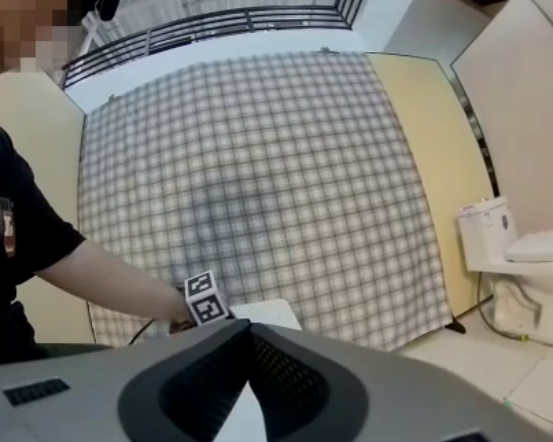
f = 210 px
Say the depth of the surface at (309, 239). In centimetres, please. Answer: The camera is 89.9 centimetres from the surface at (309, 239).
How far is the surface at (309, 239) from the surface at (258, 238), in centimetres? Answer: approx 22.1 centimetres
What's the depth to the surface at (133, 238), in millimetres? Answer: Its depth is about 862 millimetres.
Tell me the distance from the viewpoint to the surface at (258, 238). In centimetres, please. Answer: Around 87.3 centimetres.
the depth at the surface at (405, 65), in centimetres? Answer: Approximately 116.0 centimetres.
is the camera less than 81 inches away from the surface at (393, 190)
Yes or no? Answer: Yes.
